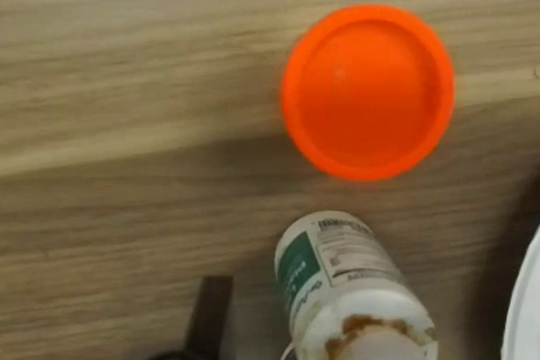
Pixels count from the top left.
the cap located at (365,92) depth value	196 millimetres
distance from camera to the white bottle located at (357,316)	188 millimetres
width across the cap located at (365,92)	50 millimetres
